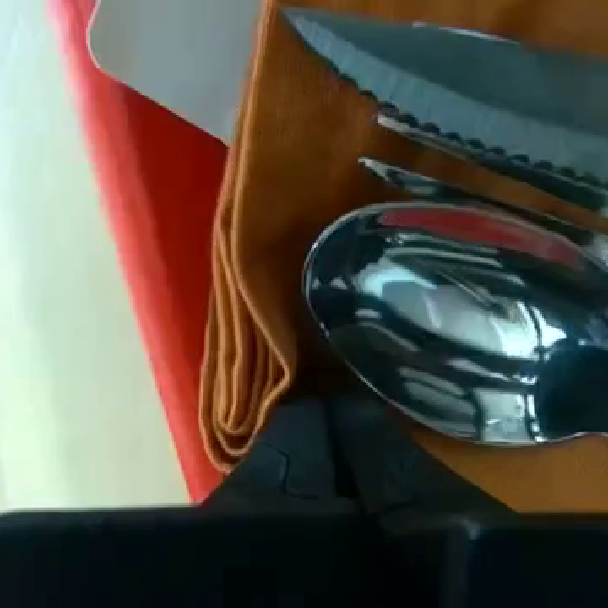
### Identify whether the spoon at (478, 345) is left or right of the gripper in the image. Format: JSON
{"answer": "right"}

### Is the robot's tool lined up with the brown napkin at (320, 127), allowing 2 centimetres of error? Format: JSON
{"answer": false}

